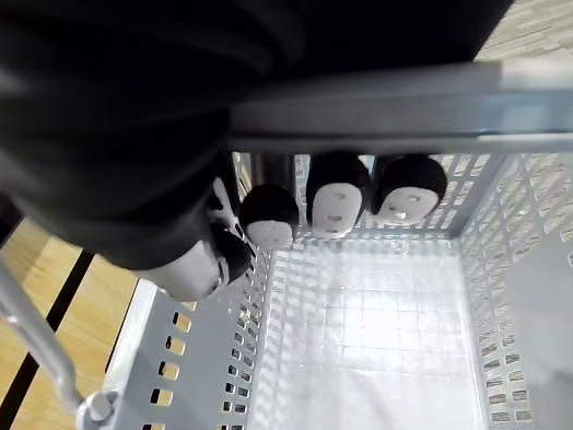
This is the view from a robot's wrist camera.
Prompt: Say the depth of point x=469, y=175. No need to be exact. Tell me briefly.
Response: Somewhere near 12 inches.

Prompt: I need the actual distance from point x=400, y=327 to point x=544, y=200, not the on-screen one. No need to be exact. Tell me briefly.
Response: Roughly 7 inches in a straight line.

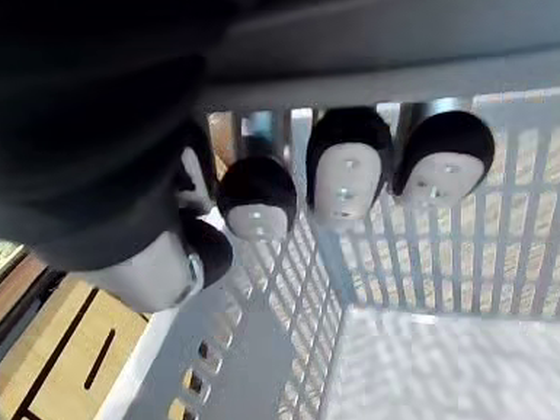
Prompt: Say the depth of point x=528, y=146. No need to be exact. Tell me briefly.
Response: Somewhere near 9 inches.

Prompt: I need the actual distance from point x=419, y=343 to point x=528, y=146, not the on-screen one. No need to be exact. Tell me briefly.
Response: Roughly 7 inches in a straight line.

